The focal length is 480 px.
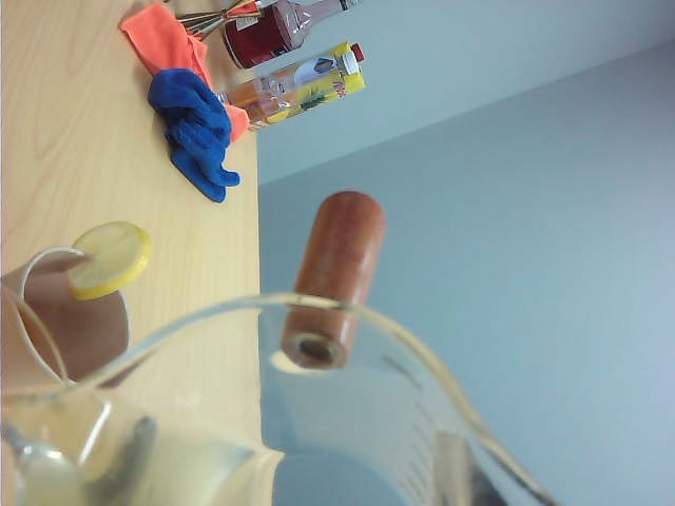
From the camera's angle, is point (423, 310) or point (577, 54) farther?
point (577, 54)

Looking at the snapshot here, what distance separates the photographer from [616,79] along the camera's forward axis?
216.0 centimetres

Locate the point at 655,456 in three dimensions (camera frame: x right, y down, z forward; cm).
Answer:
(89.0, 58.7, 136.7)

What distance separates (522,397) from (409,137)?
1.357m

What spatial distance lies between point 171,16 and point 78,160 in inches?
13.06

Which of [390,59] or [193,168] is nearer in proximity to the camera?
[193,168]

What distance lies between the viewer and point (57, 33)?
0.461 metres

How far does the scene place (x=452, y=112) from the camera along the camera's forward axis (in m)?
2.341

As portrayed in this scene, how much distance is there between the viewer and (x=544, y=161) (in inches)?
80.53

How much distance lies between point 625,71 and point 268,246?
72.03 inches

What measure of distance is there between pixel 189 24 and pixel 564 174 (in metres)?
1.686

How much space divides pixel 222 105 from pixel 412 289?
1411 millimetres

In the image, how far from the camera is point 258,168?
2.506m

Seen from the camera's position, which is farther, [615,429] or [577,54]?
[577,54]

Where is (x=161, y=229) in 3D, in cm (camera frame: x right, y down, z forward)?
(-20.0, -2.4, 52.9)

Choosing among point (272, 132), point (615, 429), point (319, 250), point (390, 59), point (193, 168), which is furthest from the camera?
point (272, 132)

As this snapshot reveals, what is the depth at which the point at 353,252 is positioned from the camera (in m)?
0.107

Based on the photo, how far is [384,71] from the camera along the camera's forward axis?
2.121 meters

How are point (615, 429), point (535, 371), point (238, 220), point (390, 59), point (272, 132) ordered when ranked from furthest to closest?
point (272, 132)
point (390, 59)
point (535, 371)
point (615, 429)
point (238, 220)

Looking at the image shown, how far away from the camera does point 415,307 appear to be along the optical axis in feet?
6.157

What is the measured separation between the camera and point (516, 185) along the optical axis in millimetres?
2027

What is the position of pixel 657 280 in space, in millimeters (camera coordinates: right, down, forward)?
(1059, 99, 1625)

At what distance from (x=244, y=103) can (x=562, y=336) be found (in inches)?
52.57
